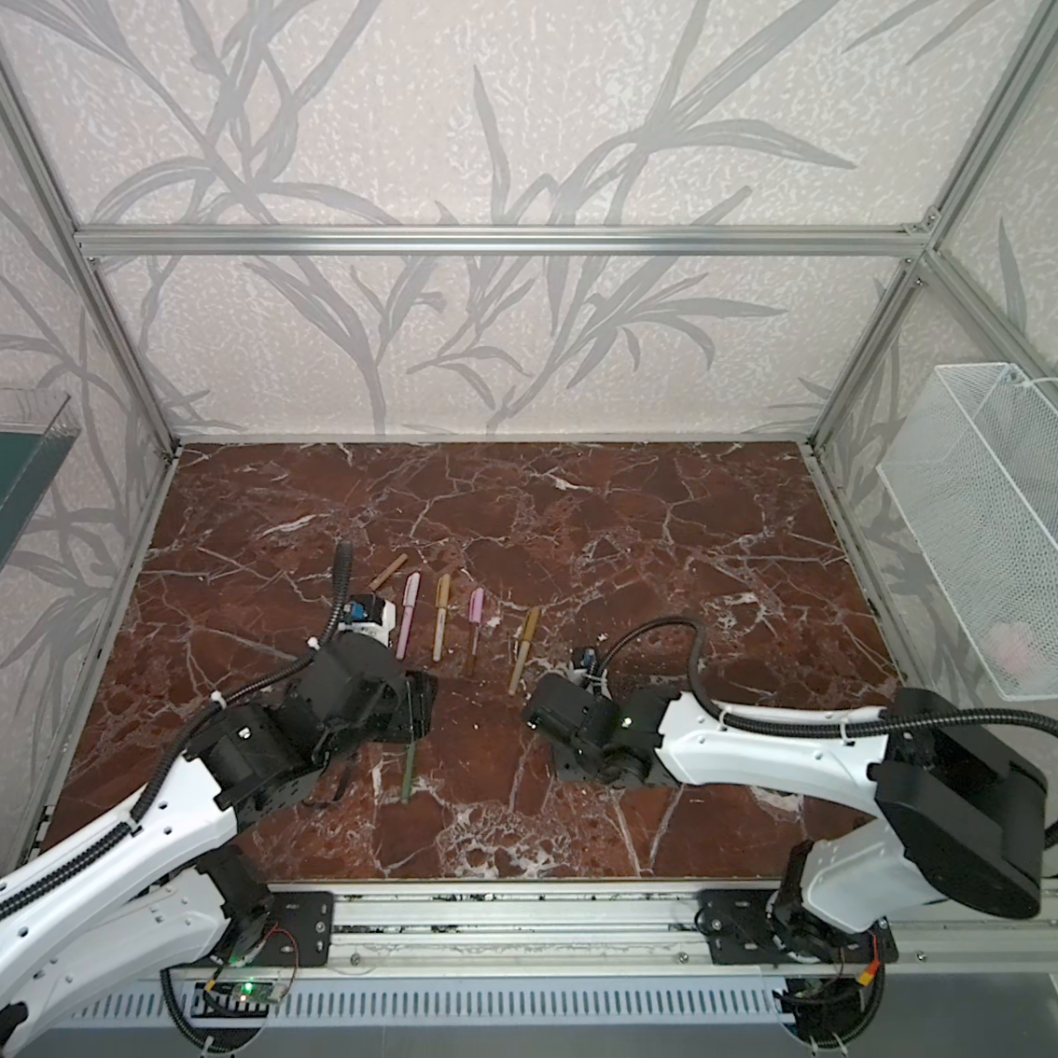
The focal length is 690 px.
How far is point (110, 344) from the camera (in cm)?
107.0
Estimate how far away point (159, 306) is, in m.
1.06
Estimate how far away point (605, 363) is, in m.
1.17
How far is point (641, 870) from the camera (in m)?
0.80
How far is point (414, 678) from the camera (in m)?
0.70
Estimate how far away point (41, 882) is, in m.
0.44
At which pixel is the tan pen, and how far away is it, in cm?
(444, 582), 103.8 cm
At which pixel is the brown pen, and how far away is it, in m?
(397, 563), 1.068 m
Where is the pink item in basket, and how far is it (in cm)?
(1007, 646), 74.8 cm
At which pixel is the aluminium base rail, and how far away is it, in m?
(639, 932), 0.766 m
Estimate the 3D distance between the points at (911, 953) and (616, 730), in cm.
45.7
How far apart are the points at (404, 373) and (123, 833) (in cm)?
84.4
